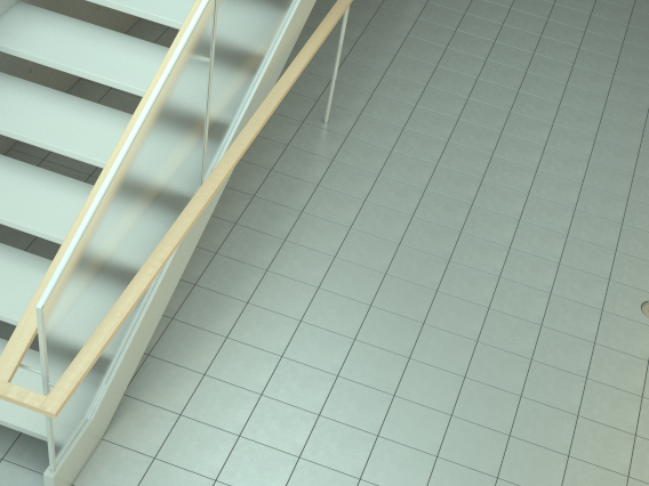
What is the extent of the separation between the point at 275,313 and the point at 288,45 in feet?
4.99

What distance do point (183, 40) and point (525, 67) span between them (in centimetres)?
451

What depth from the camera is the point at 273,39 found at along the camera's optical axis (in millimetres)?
5791

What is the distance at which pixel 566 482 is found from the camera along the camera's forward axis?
494cm

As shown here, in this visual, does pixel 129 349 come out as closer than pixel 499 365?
Yes

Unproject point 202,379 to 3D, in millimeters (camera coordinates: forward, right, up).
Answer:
(5098, -634, -691)

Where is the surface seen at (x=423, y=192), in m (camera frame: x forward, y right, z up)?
(6.80, 0.64, 0.30)

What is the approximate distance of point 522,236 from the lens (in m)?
6.59

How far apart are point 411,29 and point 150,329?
4.42 m

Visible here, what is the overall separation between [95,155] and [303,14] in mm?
1571

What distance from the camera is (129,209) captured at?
14.1ft

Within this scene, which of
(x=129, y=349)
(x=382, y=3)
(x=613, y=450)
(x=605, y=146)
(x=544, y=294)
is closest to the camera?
(x=129, y=349)

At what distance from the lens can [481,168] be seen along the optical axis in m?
7.14

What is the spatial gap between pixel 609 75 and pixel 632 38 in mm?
759

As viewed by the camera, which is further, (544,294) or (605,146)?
(605,146)

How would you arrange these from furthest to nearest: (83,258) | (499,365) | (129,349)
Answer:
(499,365) → (129,349) → (83,258)

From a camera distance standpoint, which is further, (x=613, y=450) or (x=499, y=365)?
(x=499, y=365)

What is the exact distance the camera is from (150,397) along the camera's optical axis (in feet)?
16.2

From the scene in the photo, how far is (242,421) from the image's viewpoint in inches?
193

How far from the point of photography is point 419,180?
6.90m

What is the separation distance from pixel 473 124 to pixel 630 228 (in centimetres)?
140

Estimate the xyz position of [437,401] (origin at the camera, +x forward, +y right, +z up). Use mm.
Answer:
(5255, 610, -829)

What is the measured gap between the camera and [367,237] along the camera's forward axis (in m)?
6.31
